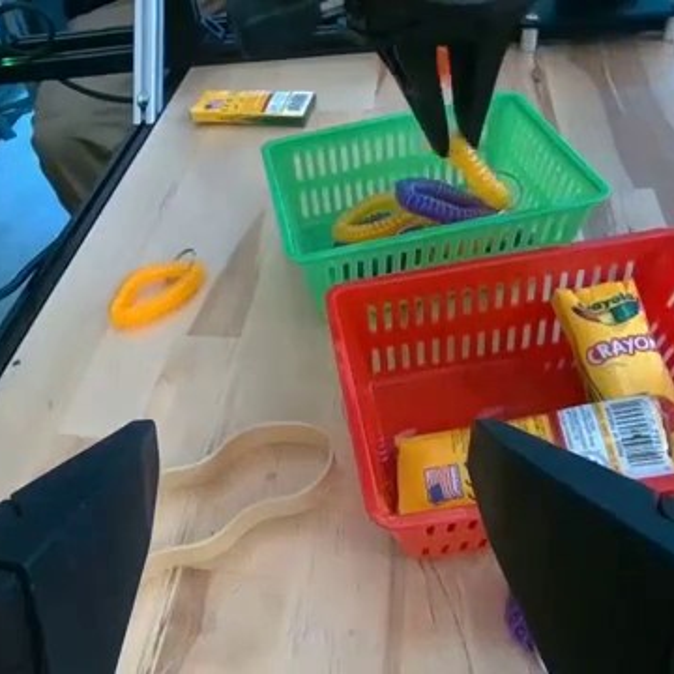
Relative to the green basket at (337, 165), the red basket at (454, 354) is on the right in the image.
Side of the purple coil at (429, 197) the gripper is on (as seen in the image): left
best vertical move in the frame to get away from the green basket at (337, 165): down
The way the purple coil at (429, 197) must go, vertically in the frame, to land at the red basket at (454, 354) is down.
